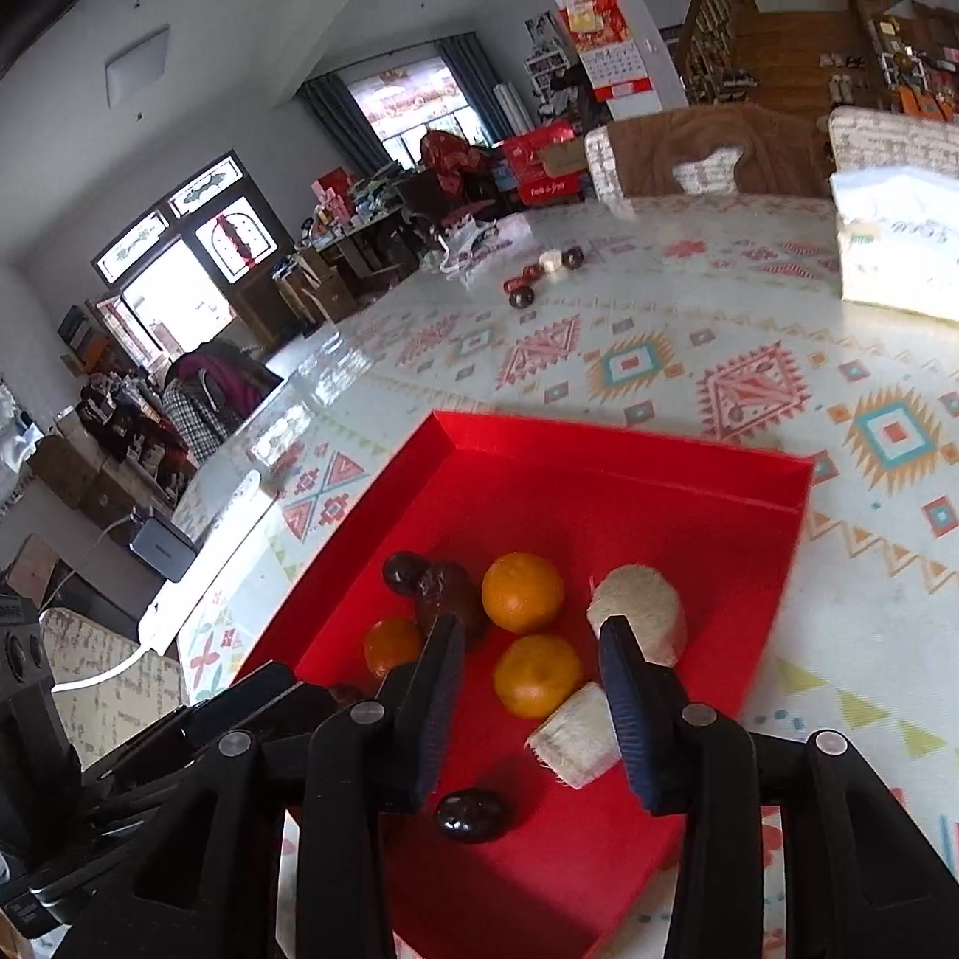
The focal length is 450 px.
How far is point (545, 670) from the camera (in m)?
0.16
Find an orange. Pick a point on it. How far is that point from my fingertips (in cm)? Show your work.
Where the fingertips would meet: at (531, 634), depth ~ 12.9 cm
Orange: at (536, 676), depth ~ 15.6 cm
Ahead = object depth - fingertip depth = 15.6 - 12.9 = 2.7 cm
Right of the fingertips ~ 0.2 cm
Down from the fingertips ~ 2.4 cm
Straight-line distance = sqrt(ahead**2 + right**2 + down**2) = sqrt(2.7**2 + 0.2**2 + 2.4**2) = 3.6 cm
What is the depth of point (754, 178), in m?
0.56
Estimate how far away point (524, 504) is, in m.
0.25
